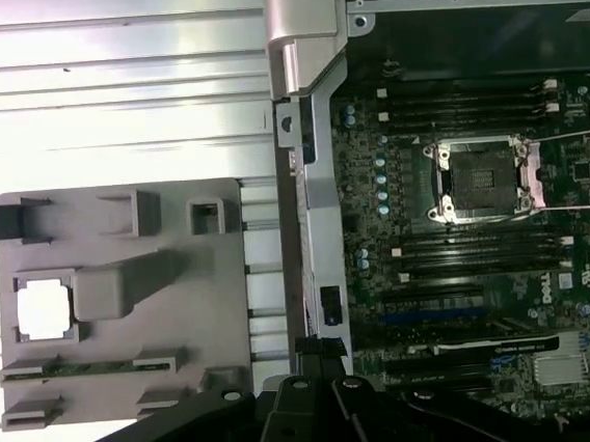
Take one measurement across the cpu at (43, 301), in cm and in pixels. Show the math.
Actual size ≈ 5.0 cm
Opposite edges: (43, 280), (45, 338)
Size in the image = √((45 − 43)² + (338 − 280)²) = 58 px
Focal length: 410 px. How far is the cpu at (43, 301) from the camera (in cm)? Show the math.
Distance from the camera = focal length × actual size ÷ size in the image = 410 × 5.0 ÷ 58 = 35.3 cm
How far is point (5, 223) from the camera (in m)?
0.344
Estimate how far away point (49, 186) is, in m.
0.371
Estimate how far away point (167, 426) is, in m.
0.093
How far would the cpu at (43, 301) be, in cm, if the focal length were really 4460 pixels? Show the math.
Distance from the camera = focal length × actual size ÷ size in the image = 4460 × 5.0 ÷ 58 = 384.5 cm
